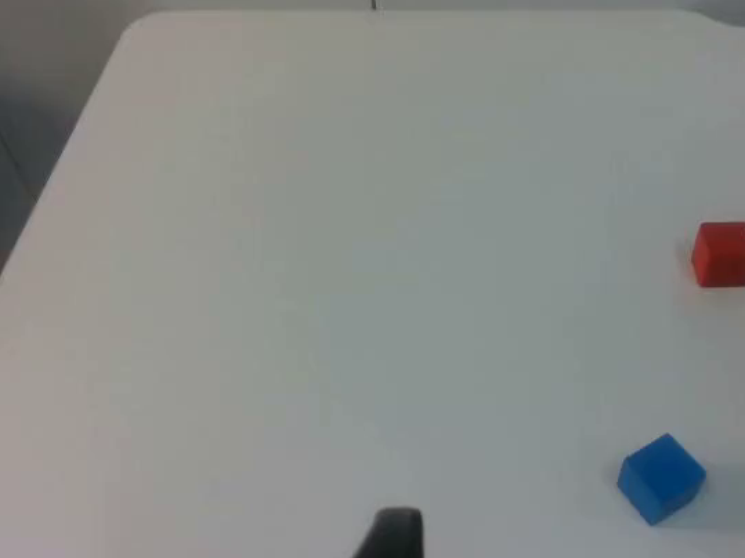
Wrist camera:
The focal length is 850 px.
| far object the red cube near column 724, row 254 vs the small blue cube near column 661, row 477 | The red cube. |
